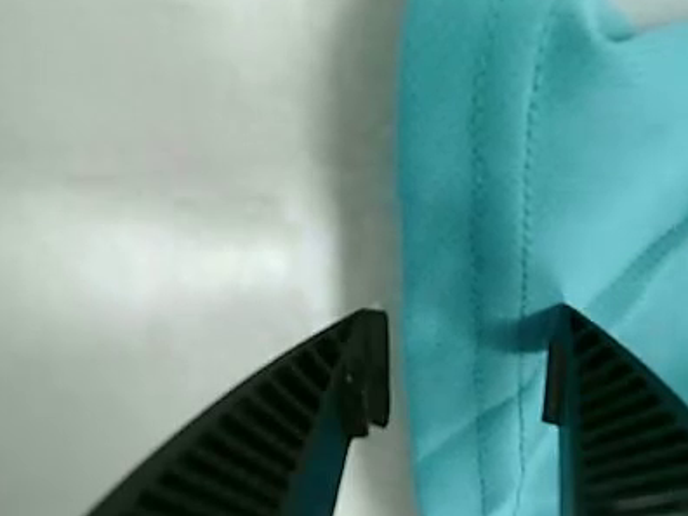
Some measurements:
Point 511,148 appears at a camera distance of 4.7 inches.
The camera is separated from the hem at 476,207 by 4.9 inches.
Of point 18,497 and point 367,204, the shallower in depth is point 367,204.
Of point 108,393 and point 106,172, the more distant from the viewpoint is point 108,393.
